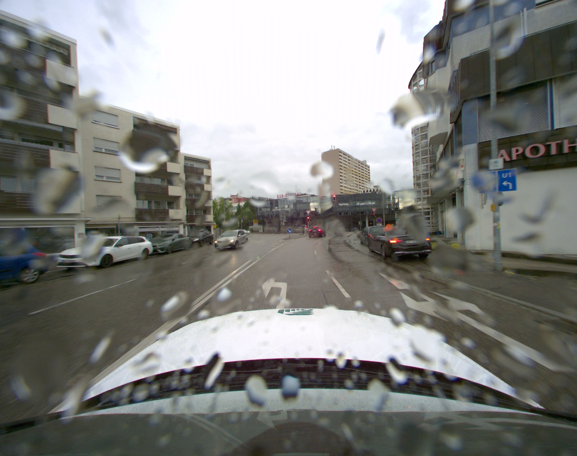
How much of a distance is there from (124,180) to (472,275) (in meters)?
28.8

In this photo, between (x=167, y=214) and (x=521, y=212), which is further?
(x=167, y=214)

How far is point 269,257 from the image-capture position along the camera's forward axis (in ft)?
36.9

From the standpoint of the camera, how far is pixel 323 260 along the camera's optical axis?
965 centimetres

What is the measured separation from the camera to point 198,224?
38.2m

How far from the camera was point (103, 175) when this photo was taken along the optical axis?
70.8 ft

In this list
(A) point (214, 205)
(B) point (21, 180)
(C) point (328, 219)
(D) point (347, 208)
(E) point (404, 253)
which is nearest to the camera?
(E) point (404, 253)

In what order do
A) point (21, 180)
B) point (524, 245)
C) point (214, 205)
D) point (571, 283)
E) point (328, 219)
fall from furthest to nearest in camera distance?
point (328, 219), point (214, 205), point (21, 180), point (524, 245), point (571, 283)

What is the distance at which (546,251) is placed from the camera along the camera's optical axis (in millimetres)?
9089

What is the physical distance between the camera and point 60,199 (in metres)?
13.6

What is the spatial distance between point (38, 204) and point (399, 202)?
7461cm

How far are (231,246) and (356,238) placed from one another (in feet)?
45.1

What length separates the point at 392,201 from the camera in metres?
69.3

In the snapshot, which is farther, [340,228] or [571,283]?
[340,228]

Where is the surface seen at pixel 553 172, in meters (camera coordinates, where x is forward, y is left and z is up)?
(8.93, -10.81, 2.22)

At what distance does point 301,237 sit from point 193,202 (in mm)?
21986

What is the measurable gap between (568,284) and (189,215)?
39.8 meters

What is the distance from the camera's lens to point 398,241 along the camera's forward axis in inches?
347

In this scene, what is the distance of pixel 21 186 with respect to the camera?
1691 cm

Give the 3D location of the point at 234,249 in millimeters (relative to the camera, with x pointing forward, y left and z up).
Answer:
(15797, 4253, -1668)

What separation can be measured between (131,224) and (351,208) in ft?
205

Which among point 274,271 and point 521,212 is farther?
point 521,212

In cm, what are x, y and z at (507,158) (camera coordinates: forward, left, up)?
(925, -920, 288)
